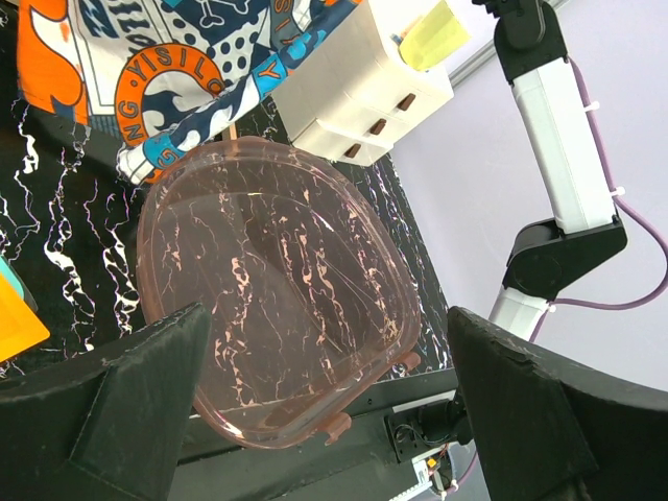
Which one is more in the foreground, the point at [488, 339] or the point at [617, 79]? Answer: The point at [488, 339]
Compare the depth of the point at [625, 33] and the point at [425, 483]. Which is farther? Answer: The point at [625, 33]
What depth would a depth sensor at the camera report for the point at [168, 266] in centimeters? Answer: 50 centimeters
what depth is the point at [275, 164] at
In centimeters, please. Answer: 59 centimeters
